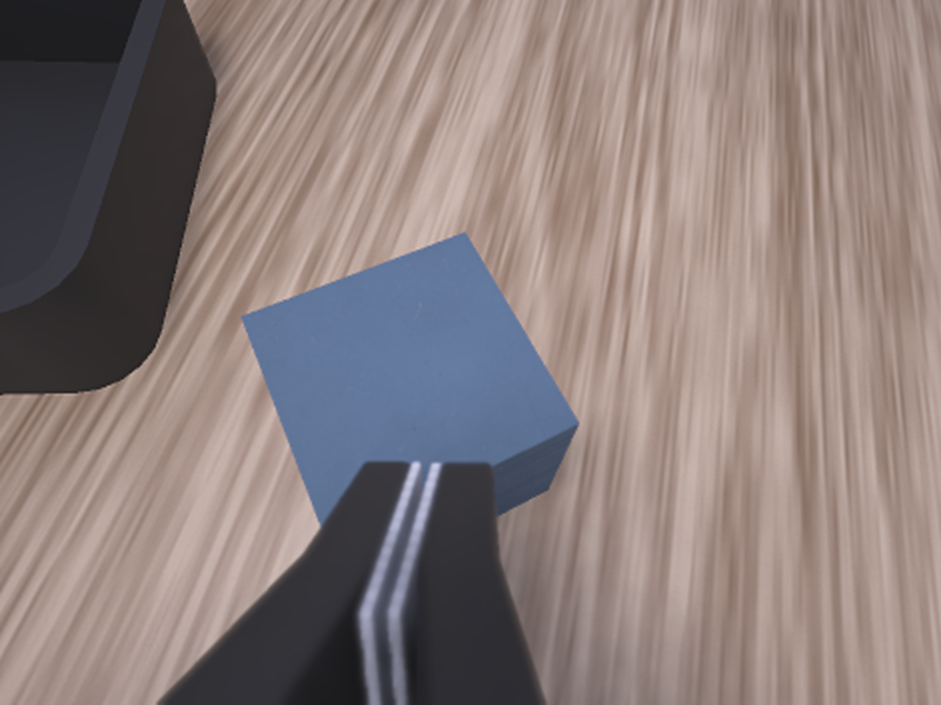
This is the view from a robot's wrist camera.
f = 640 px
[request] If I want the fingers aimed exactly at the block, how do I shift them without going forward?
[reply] 1.1 cm to the left / 0.5 cm up.
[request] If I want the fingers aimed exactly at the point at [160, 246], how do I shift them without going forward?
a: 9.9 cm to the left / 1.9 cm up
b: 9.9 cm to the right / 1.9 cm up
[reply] a
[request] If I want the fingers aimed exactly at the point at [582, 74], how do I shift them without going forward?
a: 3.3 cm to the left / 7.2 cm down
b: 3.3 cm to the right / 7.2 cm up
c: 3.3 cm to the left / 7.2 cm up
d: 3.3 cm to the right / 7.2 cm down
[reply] b
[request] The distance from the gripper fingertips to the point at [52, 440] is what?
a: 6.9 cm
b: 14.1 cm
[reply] b
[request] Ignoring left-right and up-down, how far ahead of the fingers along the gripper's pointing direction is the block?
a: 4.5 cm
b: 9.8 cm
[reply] a
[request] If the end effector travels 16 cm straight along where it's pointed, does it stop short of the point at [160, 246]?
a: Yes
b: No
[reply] b
